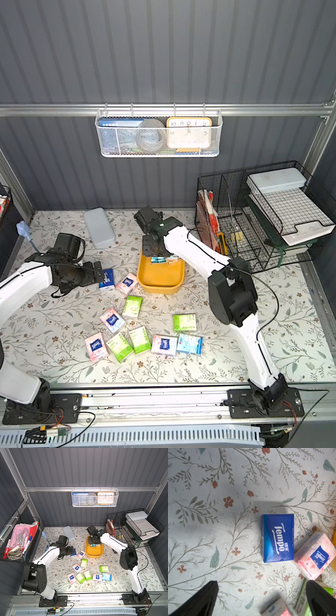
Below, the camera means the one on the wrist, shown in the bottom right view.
The straight-line distance between the gripper tips and the dark blue packet at pixel (278, 538) is 7.3 centimeters.
The along-axis distance from the fingertips to the pink packet at pixel (315, 554) works out to 6.9 centimeters.
Relative to the jaws, the side-to-side position of the pink packet at pixel (315, 554) is 9.7 centimeters to the right.
